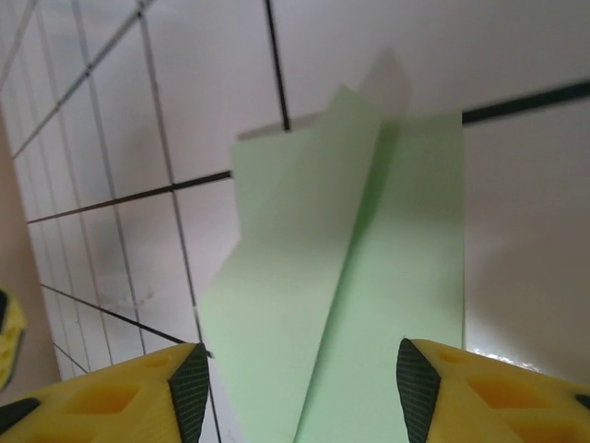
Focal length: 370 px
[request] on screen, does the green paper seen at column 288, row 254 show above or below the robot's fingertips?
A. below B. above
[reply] B
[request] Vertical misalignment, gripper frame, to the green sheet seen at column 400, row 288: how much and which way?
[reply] 2 mm up
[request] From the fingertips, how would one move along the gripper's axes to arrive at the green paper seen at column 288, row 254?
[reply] 5 mm to the left, 1 mm up, 50 mm forward
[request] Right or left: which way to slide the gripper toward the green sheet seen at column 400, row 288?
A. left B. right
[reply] B
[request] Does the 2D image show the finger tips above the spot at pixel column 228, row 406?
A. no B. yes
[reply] B
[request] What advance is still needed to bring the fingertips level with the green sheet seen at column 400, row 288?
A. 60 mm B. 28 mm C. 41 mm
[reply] B
